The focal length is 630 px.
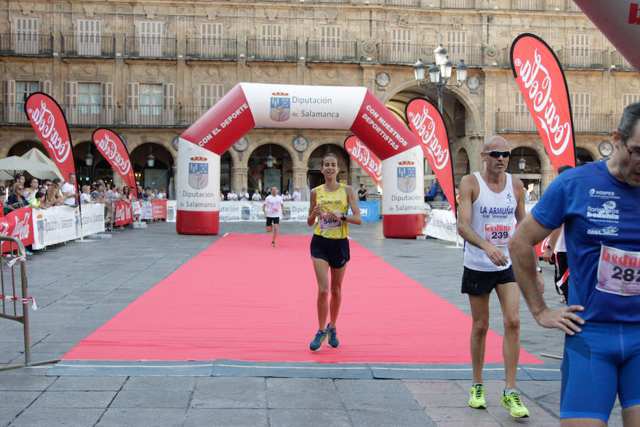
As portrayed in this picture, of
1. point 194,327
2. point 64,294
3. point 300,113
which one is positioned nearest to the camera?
point 194,327

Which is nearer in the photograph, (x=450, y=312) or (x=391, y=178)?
(x=450, y=312)

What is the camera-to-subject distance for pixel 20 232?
473 inches

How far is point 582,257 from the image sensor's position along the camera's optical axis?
8.08ft

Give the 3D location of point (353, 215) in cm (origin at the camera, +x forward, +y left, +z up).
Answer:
(564, -30, -2)

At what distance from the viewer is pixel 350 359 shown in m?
5.16

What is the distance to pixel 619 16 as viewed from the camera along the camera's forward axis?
274 cm

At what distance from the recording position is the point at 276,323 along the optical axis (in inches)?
256

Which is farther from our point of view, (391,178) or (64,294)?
(391,178)

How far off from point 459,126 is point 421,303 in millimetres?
30017

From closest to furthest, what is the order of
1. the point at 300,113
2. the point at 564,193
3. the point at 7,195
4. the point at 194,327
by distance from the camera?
the point at 564,193 → the point at 194,327 → the point at 7,195 → the point at 300,113

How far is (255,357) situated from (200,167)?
492 inches

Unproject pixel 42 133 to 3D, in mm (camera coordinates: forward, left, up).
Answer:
(14156, 6194, 1784)

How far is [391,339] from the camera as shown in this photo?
5871mm

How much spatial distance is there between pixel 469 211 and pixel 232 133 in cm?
1328

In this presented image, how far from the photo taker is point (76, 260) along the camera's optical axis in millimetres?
11664

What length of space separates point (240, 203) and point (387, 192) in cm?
1042

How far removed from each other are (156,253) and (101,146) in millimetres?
10520

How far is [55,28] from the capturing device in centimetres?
3195

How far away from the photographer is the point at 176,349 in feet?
17.5

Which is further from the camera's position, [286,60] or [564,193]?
[286,60]

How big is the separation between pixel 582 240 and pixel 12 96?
34.1 meters

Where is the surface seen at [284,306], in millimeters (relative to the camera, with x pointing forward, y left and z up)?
(7453, 413, -1090)
